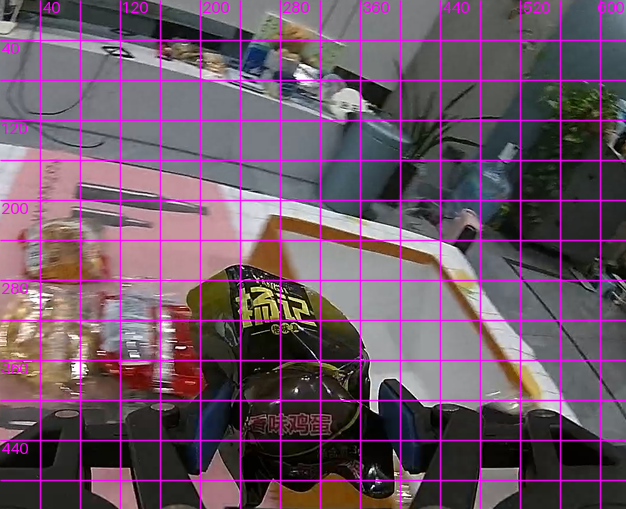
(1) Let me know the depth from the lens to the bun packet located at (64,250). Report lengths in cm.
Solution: Approximately 34.1 cm
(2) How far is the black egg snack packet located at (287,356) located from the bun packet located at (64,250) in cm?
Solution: Approximately 29.6 cm
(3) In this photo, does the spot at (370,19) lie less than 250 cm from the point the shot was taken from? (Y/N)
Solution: Y
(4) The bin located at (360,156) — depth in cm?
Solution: Approximately 163.8 cm
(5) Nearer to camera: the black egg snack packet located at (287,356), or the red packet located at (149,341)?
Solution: The black egg snack packet
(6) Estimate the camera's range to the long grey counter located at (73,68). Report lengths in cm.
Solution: Approximately 120.9 cm
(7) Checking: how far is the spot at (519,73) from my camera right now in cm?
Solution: Approximately 211.5 cm
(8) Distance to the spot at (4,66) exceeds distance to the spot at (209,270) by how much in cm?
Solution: Approximately 62.6 cm
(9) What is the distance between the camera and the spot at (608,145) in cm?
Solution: Approximately 235.9 cm
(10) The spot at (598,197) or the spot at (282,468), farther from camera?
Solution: The spot at (598,197)
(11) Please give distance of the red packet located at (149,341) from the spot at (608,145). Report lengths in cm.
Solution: Approximately 303.1 cm
